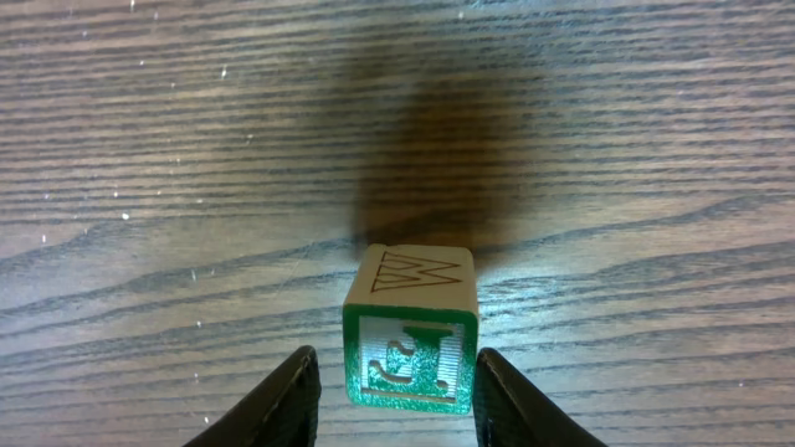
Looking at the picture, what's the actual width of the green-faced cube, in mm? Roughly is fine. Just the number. 29
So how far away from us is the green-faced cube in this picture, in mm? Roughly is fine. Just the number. 87
